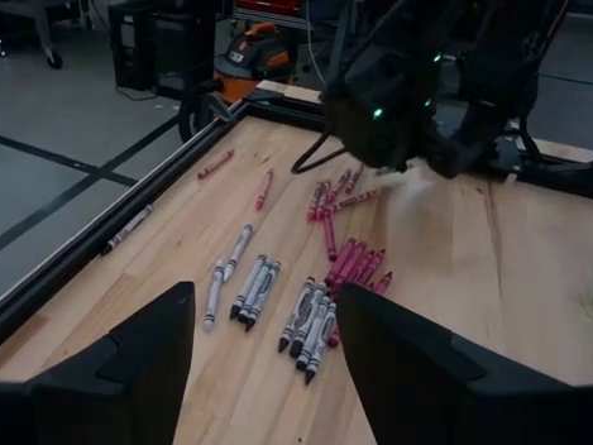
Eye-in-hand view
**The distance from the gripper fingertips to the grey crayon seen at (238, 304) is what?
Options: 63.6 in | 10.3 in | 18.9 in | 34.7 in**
10.3 in

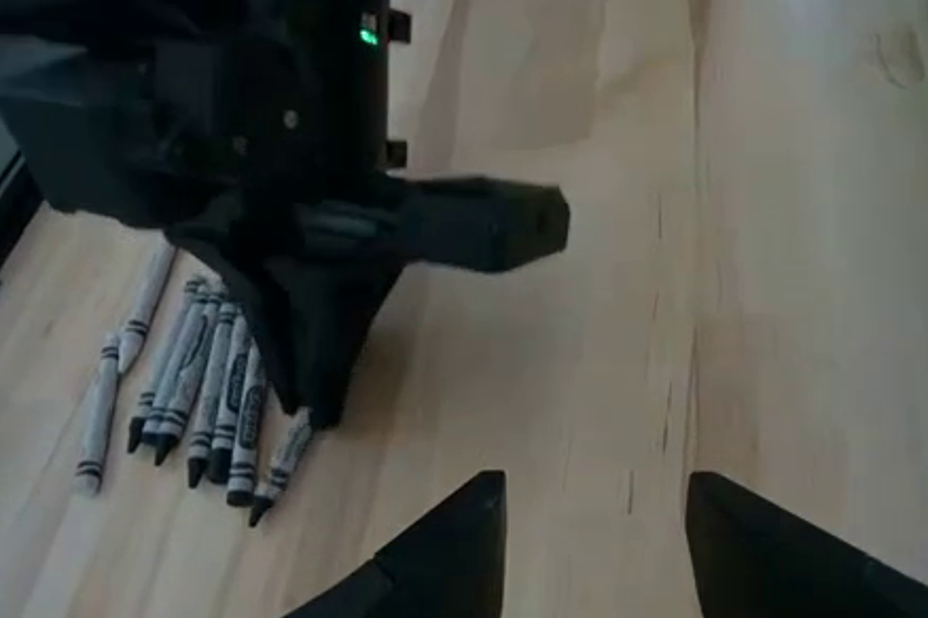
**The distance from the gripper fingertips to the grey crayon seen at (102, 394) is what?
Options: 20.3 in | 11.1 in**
11.1 in

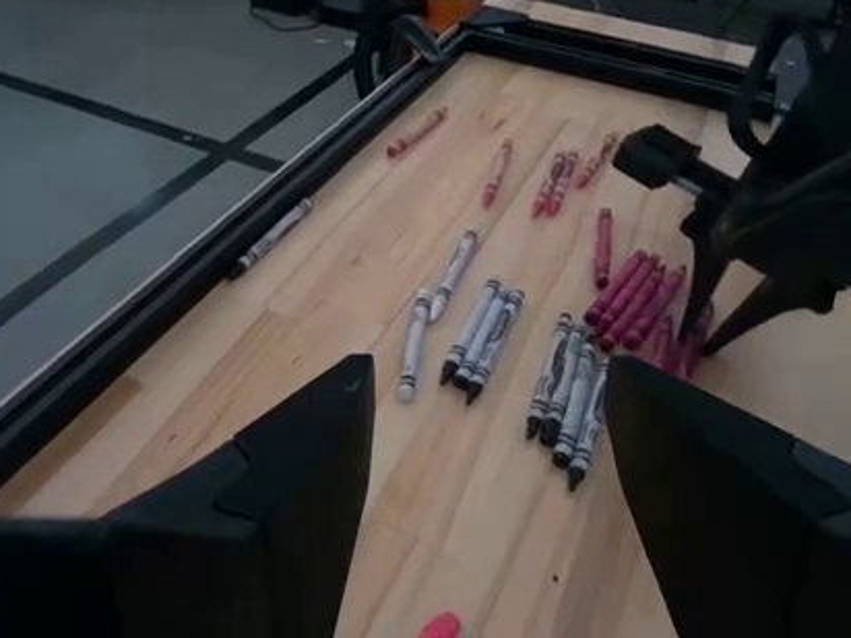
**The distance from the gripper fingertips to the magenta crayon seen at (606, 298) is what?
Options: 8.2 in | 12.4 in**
12.4 in

